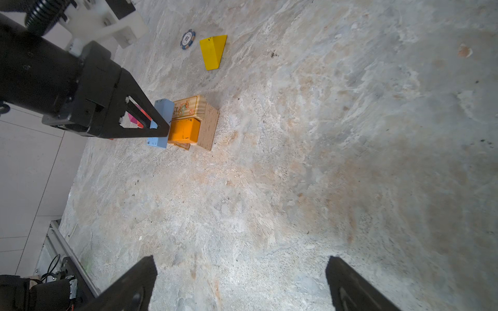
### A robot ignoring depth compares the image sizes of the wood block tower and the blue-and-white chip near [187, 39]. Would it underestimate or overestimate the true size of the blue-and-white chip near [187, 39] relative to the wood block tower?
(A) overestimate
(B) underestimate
B

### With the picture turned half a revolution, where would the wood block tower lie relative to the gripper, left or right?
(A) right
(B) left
A

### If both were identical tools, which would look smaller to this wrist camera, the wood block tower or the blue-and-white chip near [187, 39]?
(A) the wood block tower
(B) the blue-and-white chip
B

